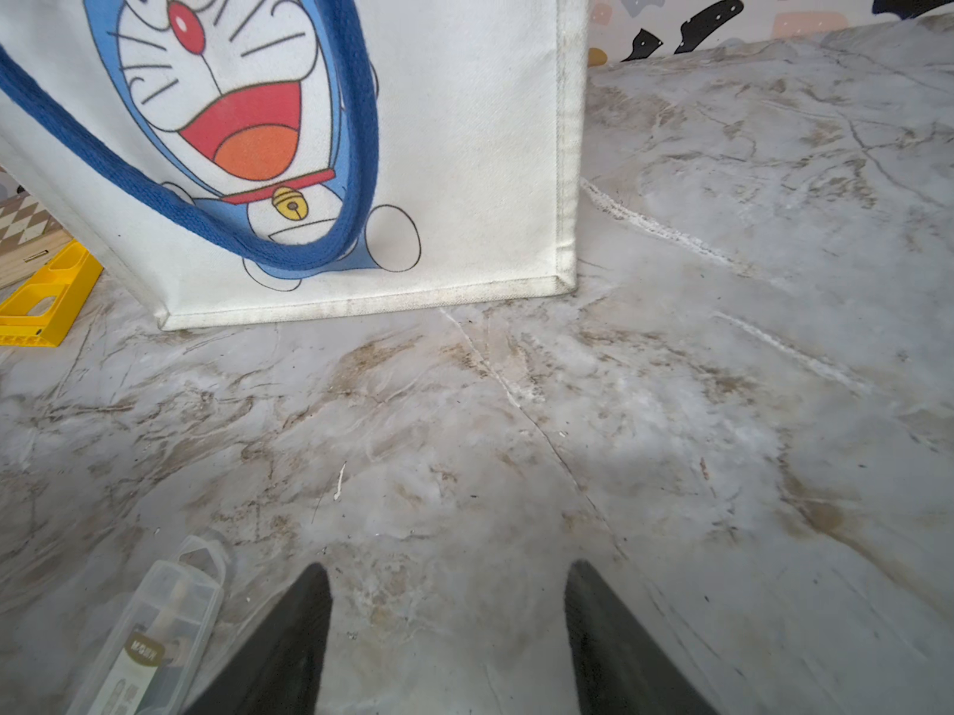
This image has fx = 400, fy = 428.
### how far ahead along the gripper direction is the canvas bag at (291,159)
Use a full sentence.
The canvas bag at (291,159) lies ahead of the gripper tips, along the gripper axis, by 157 mm.

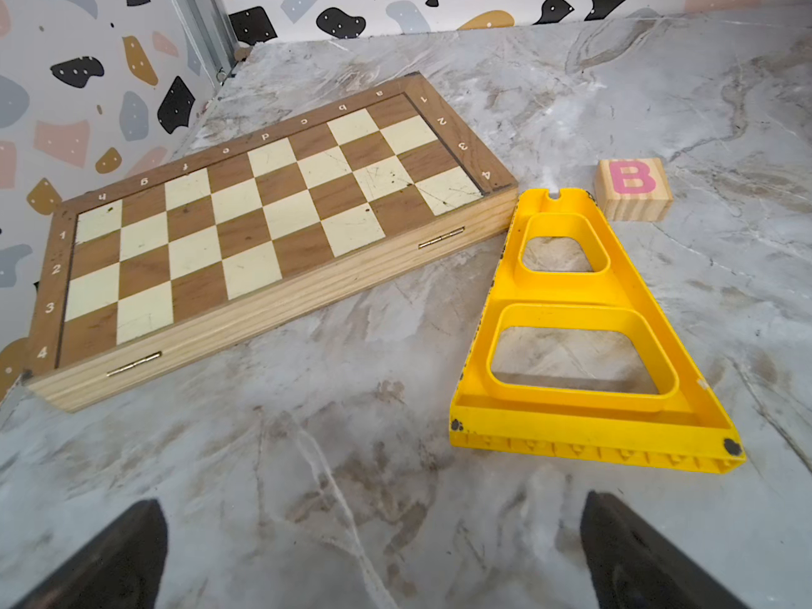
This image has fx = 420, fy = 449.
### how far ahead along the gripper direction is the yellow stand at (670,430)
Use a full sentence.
The yellow stand at (670,430) lies ahead of the gripper tips, along the gripper axis, by 47 mm.

